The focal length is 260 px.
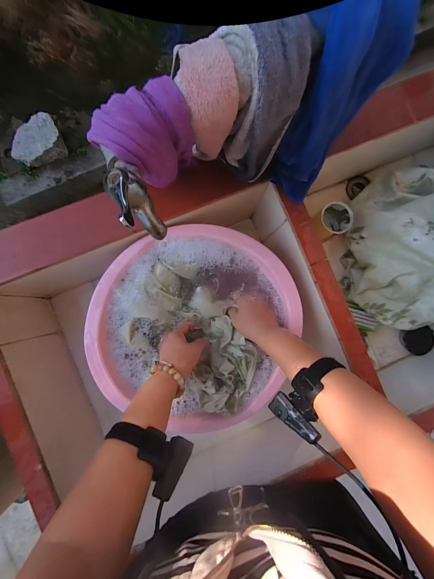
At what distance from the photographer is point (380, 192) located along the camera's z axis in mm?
599

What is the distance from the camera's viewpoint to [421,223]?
0.51 metres

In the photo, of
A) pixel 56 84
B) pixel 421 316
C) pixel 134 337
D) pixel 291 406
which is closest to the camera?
pixel 291 406

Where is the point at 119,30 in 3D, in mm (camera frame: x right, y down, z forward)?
(-466, -1239, 1249)

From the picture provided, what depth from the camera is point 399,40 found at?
0.25m

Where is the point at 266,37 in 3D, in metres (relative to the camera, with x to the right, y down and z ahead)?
(0.042, -0.213, 0.220)

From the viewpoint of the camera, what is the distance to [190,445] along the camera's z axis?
35.3 centimetres

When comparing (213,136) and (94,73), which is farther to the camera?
(94,73)

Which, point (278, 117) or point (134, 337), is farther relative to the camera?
point (134, 337)

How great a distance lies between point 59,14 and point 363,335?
182.4cm

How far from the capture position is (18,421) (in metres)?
0.40

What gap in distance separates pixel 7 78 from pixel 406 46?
1.68 metres

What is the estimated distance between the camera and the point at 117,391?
0.43 meters

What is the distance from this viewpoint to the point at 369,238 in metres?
0.57

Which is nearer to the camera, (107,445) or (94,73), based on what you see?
(107,445)

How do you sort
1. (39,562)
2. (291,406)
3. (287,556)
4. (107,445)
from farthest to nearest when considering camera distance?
(291,406) > (107,445) > (39,562) > (287,556)

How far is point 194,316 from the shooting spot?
46.9cm

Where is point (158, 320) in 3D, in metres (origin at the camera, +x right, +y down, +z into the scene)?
(-0.104, 0.054, 0.458)

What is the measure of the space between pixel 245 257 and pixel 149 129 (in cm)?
27.4

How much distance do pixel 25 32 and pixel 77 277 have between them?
142.3 cm

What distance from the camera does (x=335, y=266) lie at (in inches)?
24.74

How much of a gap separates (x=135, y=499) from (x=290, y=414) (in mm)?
202

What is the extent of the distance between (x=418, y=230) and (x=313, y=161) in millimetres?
296
